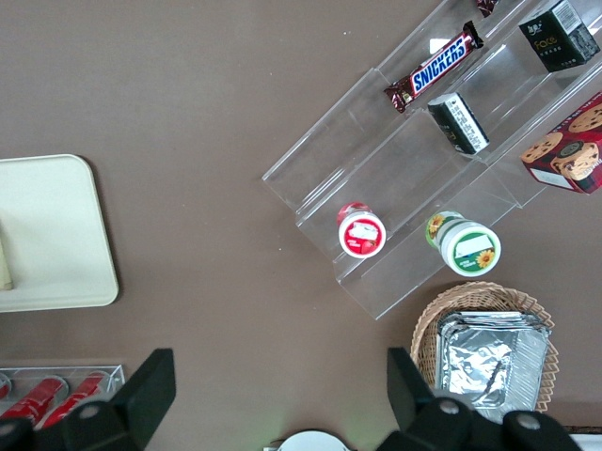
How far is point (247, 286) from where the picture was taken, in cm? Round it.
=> About 64 cm.
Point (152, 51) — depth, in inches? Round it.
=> About 22 in.
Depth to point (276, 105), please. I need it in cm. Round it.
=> About 56 cm.
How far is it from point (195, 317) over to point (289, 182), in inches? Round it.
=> About 12 in.
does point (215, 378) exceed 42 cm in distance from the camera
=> Yes.
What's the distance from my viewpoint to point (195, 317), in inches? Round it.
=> About 26 in.
